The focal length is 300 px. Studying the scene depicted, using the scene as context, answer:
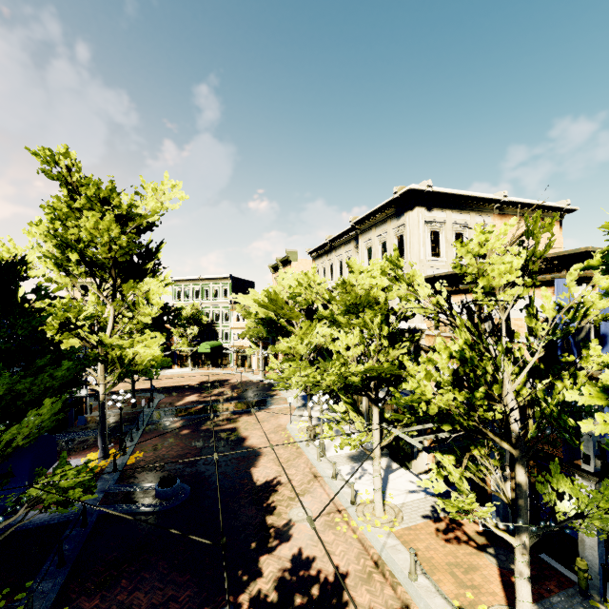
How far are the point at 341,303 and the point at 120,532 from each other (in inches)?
483

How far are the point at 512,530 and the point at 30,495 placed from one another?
50.8ft

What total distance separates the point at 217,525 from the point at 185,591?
9.32 feet

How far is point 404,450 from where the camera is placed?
16047mm

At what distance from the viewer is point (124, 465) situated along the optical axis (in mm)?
16750

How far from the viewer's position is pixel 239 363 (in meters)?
46.8

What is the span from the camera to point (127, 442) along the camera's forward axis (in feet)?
65.4

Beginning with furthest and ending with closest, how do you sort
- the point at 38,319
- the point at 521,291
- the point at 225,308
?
the point at 225,308 > the point at 38,319 > the point at 521,291

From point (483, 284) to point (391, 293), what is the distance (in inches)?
89.5

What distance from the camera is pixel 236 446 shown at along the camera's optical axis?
19156mm

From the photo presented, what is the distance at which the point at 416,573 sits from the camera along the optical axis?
30.7ft

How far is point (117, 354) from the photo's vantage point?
2014cm

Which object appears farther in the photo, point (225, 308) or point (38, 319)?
point (225, 308)

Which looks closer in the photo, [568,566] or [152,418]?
[568,566]

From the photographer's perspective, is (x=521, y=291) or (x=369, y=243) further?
(x=369, y=243)

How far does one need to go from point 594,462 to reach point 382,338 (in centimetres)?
667

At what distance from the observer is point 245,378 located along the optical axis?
39.8 m

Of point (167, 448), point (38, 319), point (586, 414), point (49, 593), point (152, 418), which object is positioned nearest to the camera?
point (586, 414)

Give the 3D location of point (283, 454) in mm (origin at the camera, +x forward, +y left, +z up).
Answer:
(17969, 1263, -8844)

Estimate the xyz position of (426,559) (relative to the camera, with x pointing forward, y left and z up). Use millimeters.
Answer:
(9992, -4012, -8384)

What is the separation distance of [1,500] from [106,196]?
14889 millimetres

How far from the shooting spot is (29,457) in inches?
373

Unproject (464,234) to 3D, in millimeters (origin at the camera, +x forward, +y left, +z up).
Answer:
(16438, -8655, 3775)
